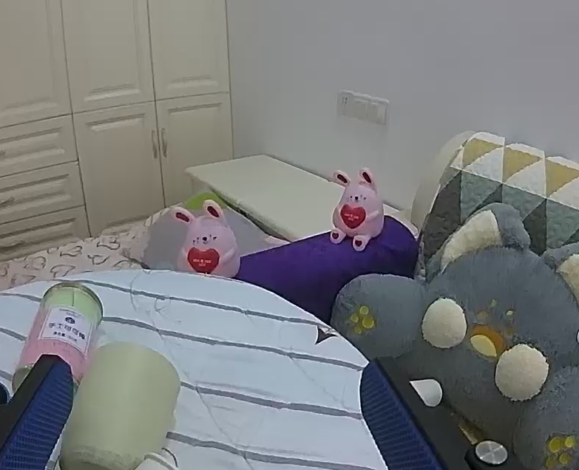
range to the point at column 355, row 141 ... 155.0 cm.
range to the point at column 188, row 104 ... 211.4 cm.
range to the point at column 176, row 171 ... 220.4 cm.
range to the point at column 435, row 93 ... 120.2 cm.
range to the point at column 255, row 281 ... 87.3 cm.
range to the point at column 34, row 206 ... 184.1 cm.
